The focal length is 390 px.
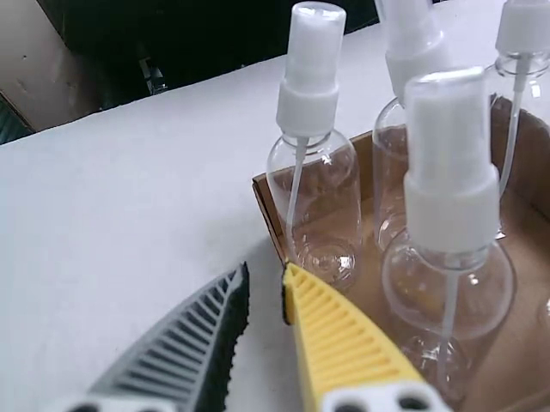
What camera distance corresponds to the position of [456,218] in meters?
0.095

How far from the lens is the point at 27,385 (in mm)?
222

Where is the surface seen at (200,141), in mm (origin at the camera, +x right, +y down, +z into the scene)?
(-66, -58, 337)

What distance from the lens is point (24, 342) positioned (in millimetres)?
242

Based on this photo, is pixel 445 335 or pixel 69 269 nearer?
pixel 445 335

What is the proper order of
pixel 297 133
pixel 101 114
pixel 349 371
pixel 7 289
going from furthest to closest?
pixel 101 114 → pixel 7 289 → pixel 297 133 → pixel 349 371

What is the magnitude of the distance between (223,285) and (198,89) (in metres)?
0.314

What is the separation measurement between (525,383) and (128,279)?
22.8 centimetres

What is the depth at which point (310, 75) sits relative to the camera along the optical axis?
0.437 ft

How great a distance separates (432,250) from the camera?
4.05 inches

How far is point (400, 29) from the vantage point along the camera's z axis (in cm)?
13.8

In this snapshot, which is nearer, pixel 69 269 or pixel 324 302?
pixel 324 302

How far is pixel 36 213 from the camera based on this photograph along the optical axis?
0.321m

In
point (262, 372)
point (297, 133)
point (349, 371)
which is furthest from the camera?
point (262, 372)

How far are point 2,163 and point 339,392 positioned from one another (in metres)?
0.428

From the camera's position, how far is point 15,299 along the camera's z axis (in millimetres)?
266

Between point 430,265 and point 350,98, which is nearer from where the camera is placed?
point 430,265

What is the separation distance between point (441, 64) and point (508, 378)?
14.4 centimetres

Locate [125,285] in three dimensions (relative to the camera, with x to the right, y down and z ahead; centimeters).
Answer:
(-9.9, 5.1, 25.4)

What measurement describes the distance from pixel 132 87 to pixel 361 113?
4.757 feet

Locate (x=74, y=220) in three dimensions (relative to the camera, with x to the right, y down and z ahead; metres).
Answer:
(-0.159, 0.010, 0.306)

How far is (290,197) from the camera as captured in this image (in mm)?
174

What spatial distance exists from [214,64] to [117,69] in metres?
1.099
